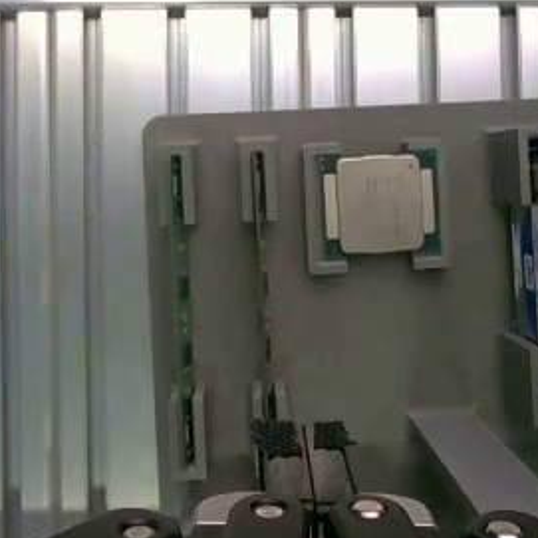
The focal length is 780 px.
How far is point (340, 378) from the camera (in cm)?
35.8
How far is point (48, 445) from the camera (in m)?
0.358
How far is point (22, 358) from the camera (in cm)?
35.9
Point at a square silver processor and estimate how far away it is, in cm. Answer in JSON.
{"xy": [382, 209], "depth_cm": 34.8}
